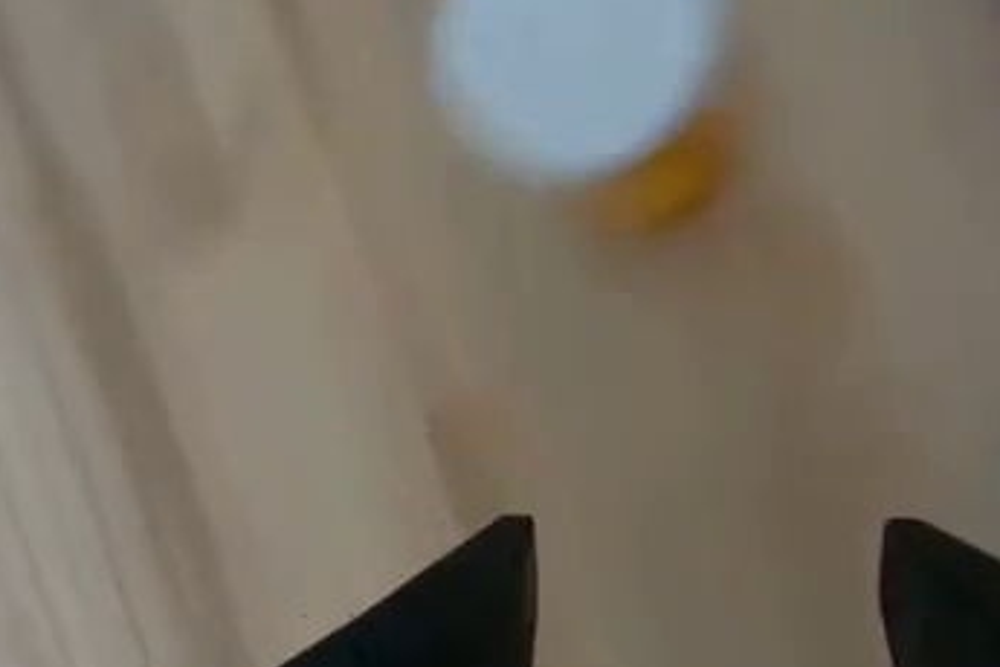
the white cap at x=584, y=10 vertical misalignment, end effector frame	up by 6 centimeters
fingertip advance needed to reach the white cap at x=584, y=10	7 centimeters
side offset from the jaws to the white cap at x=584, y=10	left by 2 centimeters
